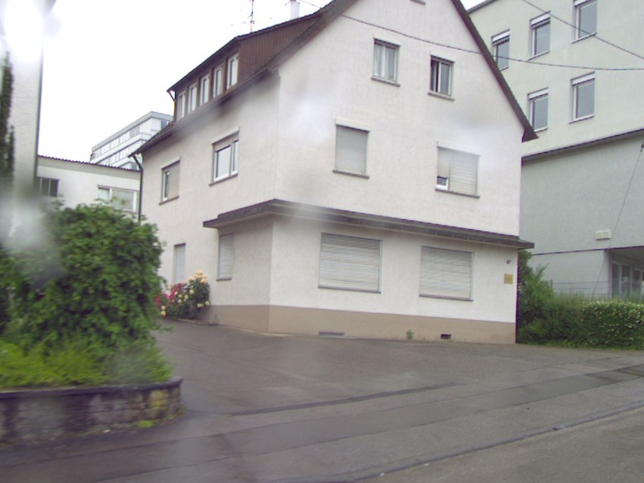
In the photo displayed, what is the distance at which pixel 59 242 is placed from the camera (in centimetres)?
674

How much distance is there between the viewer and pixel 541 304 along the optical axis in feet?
82.2

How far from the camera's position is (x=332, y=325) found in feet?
62.0

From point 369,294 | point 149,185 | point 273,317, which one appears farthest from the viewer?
point 149,185

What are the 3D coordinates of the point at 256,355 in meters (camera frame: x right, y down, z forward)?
(-1.27, 2.15, 13.01)

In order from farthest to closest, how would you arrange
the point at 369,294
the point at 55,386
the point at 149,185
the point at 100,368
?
the point at 149,185 > the point at 369,294 > the point at 100,368 > the point at 55,386

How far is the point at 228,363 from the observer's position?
1194cm

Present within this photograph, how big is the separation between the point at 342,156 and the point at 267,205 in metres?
3.27

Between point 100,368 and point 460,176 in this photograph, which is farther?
point 460,176

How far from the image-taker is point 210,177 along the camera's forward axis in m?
21.5

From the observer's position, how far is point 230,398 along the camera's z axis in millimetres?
8292

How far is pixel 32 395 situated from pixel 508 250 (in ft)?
63.9

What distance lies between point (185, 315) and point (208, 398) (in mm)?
13198

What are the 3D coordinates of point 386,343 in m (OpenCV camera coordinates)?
(1.51, 2.40, 16.59)

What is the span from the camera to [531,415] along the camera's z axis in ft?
30.0

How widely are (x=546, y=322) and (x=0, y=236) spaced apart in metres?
20.1

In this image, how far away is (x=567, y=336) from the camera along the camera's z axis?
23.7 meters

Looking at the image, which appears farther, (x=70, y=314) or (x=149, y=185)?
(x=149, y=185)

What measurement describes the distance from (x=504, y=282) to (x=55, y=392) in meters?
19.1

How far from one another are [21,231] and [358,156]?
45.6 ft

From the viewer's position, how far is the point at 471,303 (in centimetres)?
2211

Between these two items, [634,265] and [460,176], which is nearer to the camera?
[460,176]

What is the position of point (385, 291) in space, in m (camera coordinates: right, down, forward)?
(1.79, 1.40, 20.11)
